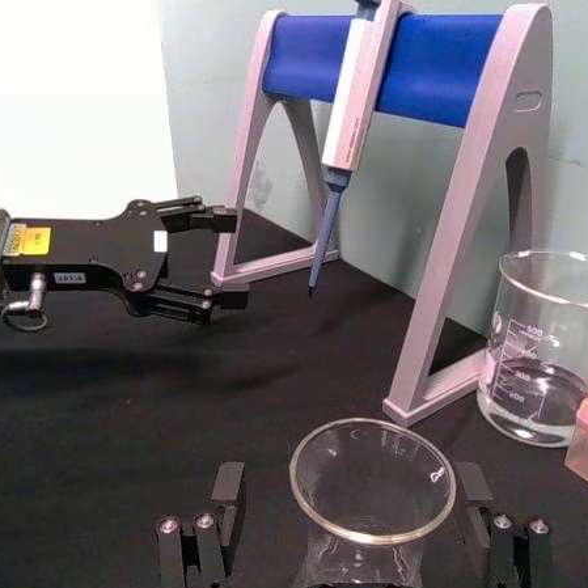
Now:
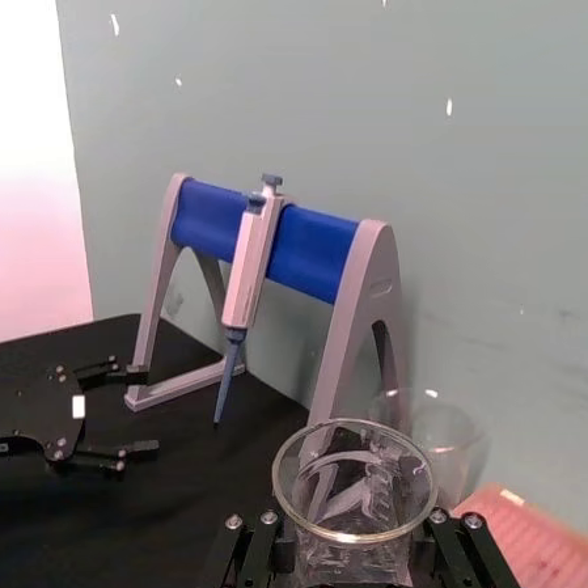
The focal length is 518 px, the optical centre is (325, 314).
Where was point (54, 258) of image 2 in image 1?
[141, 154]
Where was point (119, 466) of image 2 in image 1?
[205, 305]
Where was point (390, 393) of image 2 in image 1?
[522, 254]
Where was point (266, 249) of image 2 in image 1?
[378, 69]
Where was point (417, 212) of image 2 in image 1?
[573, 20]
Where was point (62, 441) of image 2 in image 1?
[142, 274]
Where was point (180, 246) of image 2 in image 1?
[272, 99]
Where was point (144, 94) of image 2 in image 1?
out of view
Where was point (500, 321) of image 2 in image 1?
out of view
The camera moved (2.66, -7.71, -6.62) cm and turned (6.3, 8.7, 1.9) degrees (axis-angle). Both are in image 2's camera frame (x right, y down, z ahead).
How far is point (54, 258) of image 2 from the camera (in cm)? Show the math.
Match in image 1: (141, 154)
Lens distortion: small
Without the rotation = (141, 154) rotated by (-6.3, -8.7, -1.9) degrees = (49, 214)
Parallax in y = 214 - 258 = -44 px
Pixels from centre = 214 - 314 = -100 px
Depth = (focal length * move down - pixels from centre * move ahead) / parallax = (518 * (-7.71) - (-100) * (-6.62)) / (-44) = (-3993.78 - 662) / (-44) = -4655.78 / (-44) = 105.8 cm
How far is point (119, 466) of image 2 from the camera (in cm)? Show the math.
Match in image 1: (205, 305)
Lens distortion: small
Without the rotation = (205, 305) rotated by (-6.3, -8.7, -1.9) degrees = (118, 369)
Parallax in y = 369 - 466 = -97 px
Pixels from centre = 369 - 314 = 55 px
Depth = (focal length * move down - pixels from centre * move ahead) / parallax = (518 * (-7.71) - 55 * (-6.62)) / (-97) = (-3993.78 - (-364.1)) / (-97) = -3629.68 / (-97) = 37.4 cm
